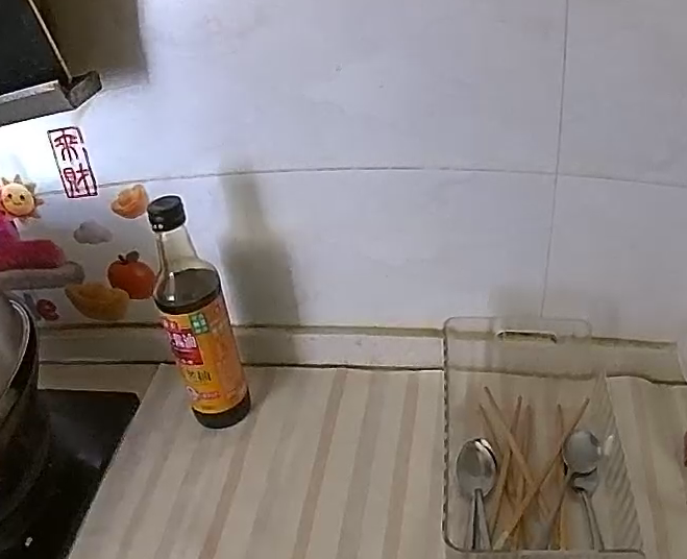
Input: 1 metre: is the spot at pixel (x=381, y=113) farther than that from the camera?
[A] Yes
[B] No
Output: [B]
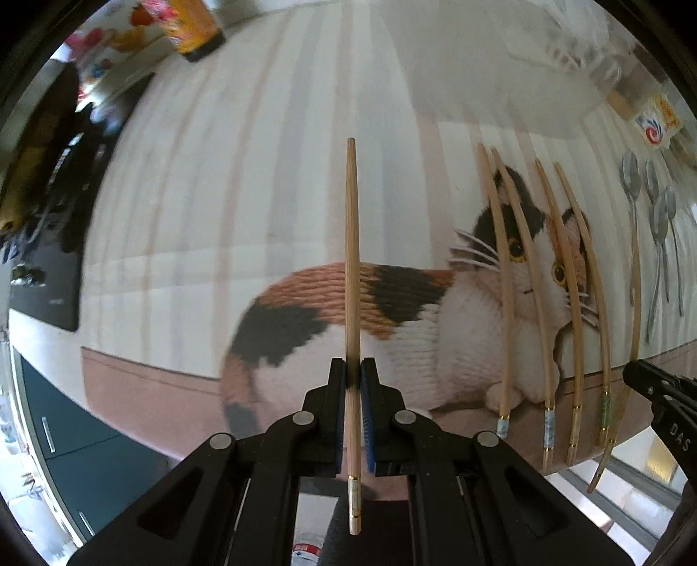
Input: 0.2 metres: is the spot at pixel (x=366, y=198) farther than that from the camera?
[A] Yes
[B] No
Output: [B]
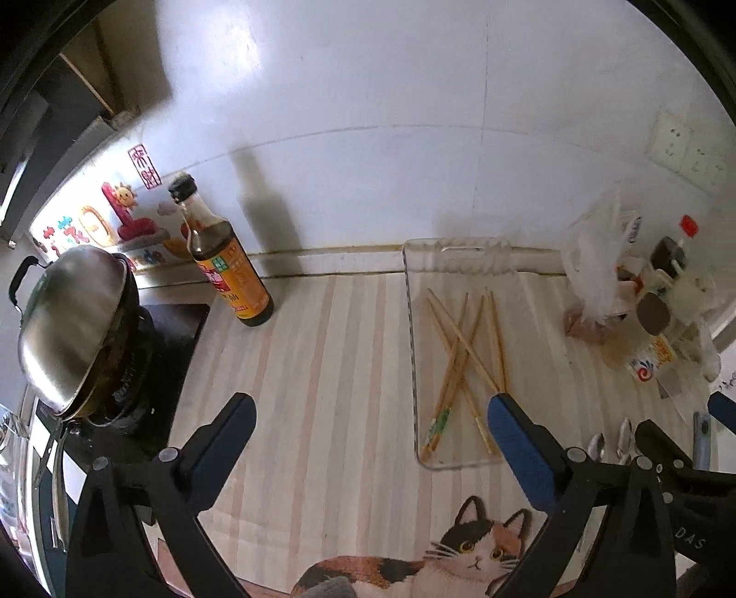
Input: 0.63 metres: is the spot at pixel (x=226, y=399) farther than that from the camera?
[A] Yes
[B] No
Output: [B]
